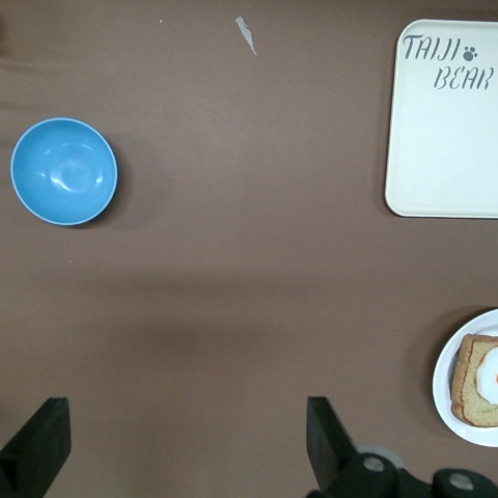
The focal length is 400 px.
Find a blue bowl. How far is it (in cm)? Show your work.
Position in the image: (62, 161)
Edge pixels: (63, 117), (63, 224)
Size in pixels = 224 - 117 = 107 px
Actual size: about 13.5 cm
Depth = focal length * actual size / size in pixels = 400 * 13.5 / 107 = 50.5 cm
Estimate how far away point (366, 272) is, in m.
0.592
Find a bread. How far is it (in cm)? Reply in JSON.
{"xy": [471, 409], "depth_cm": 58.8}
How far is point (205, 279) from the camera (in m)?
0.586
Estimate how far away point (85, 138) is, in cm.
52.3
